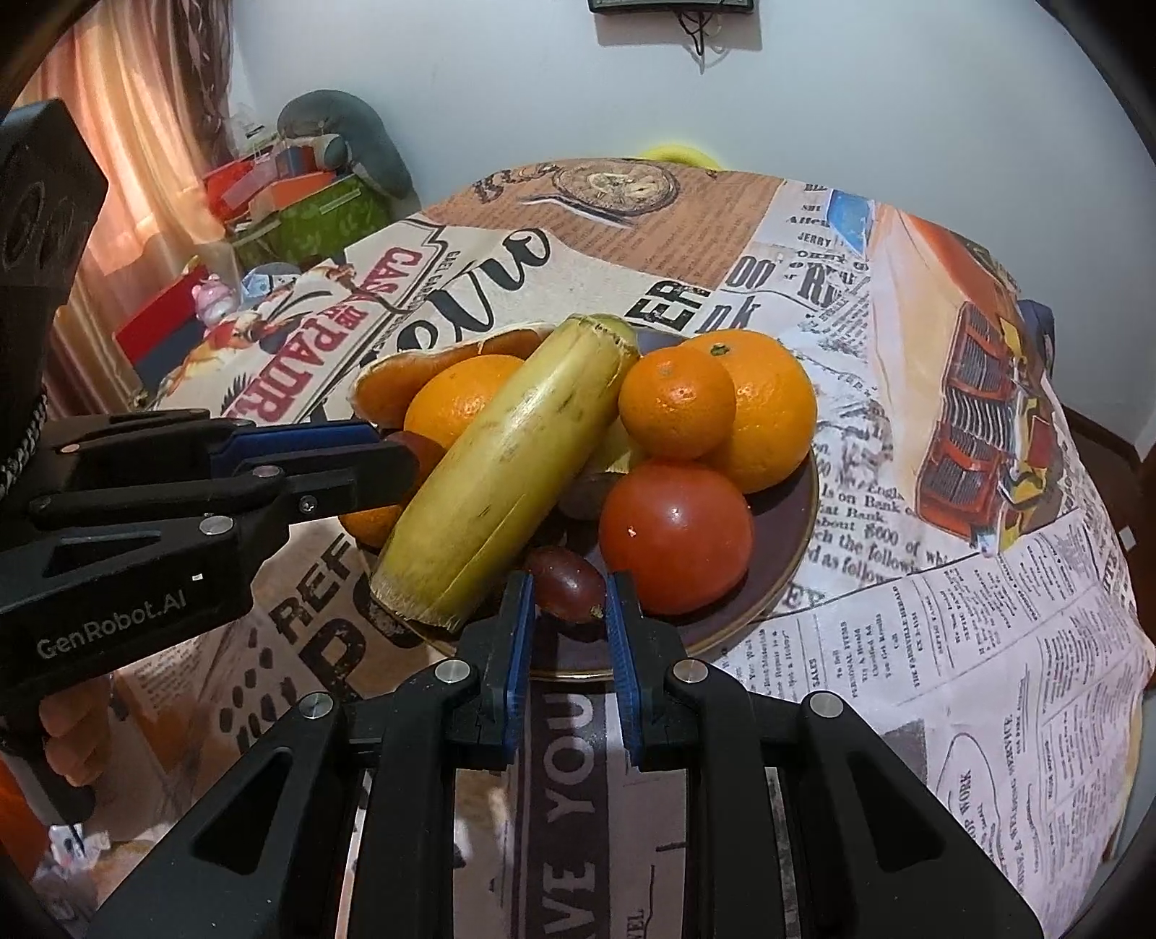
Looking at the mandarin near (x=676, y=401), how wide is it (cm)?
3.4 centimetres.

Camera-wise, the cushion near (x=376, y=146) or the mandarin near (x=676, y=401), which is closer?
The mandarin.

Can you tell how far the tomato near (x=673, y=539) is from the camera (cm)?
11.6 centimetres.

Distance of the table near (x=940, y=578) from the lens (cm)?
12.9 centimetres.

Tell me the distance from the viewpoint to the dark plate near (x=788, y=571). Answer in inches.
5.1 inches.

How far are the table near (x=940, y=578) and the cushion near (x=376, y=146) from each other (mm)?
1615 millimetres.

